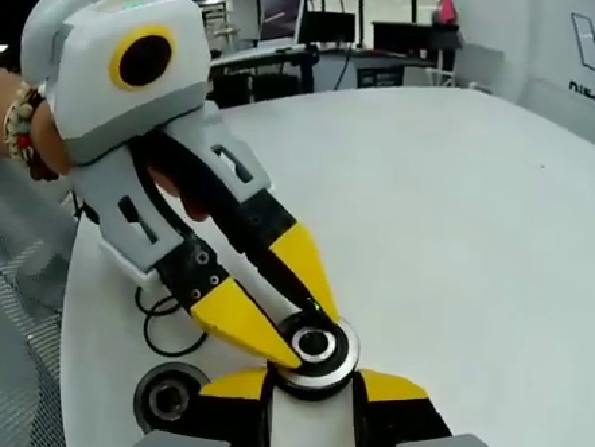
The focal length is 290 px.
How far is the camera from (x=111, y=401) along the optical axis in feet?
0.350

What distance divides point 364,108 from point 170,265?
497 millimetres

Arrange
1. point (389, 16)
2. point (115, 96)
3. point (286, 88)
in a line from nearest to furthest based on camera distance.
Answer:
point (115, 96), point (286, 88), point (389, 16)

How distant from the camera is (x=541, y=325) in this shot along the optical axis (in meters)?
0.127

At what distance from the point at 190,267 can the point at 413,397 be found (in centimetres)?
9.5

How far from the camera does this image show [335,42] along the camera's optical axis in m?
2.292

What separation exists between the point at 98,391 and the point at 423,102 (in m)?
0.709

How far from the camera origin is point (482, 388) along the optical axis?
10.6 centimetres

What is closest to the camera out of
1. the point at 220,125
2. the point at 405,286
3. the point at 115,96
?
the point at 115,96

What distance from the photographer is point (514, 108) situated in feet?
2.204

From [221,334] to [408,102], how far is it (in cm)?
62.0

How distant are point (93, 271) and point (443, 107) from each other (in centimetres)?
69.0

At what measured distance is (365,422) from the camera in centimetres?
6.9

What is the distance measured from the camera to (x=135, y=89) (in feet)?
0.298

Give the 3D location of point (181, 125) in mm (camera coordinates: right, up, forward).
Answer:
(-60, 50, 131)

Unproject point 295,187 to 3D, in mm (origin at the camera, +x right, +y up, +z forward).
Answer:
(-2, 34, 268)

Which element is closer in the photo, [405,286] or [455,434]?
[455,434]

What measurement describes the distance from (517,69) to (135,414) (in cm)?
245.5

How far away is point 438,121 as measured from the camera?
450 millimetres

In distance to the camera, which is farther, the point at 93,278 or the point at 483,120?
the point at 483,120

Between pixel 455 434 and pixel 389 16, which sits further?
pixel 389 16

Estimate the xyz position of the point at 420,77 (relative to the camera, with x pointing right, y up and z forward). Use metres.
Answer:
(0.991, 1.210, 1.959)

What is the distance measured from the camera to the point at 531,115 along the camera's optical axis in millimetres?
633
